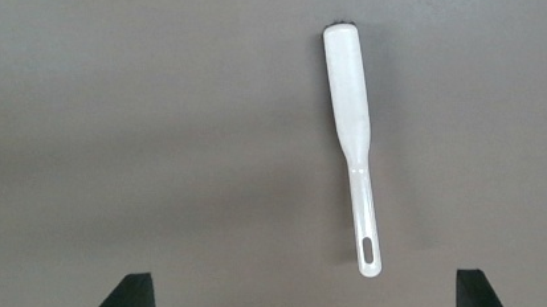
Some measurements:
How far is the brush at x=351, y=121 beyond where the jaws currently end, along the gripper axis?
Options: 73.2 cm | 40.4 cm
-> 40.4 cm
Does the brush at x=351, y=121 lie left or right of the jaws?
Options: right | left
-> right
